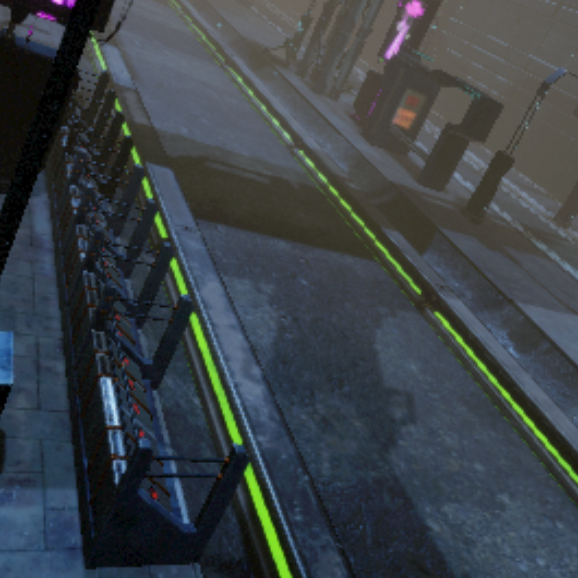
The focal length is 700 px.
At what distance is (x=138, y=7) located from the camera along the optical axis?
36.9 meters

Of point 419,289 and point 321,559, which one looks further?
point 419,289

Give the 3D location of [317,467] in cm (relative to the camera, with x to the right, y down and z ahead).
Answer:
(47, 249, 1049)

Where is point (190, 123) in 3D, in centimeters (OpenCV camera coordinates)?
(-309, -546, 2253)

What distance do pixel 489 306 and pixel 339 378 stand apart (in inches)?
249

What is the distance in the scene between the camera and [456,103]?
4299 cm

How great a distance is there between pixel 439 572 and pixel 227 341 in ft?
14.2

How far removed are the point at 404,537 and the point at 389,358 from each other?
474 cm

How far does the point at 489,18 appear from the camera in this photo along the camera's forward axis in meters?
41.4

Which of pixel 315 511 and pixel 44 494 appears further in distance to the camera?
pixel 315 511

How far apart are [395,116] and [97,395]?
21.1 m

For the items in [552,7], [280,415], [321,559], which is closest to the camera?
[321,559]

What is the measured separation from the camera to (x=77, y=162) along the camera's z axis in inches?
413

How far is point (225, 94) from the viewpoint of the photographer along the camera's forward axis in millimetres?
28023

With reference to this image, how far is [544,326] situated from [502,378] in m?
2.59

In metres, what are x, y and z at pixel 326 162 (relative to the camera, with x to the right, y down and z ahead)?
(1.28, -4.22, 22.53)

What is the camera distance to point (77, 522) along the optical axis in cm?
674

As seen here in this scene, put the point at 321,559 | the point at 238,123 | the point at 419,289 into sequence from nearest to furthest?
the point at 321,559, the point at 419,289, the point at 238,123

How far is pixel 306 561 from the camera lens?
25.9 feet

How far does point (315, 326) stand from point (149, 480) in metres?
7.71

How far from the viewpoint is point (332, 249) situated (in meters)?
18.1

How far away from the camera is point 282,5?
6679 cm

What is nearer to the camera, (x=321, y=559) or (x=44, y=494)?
(x=44, y=494)
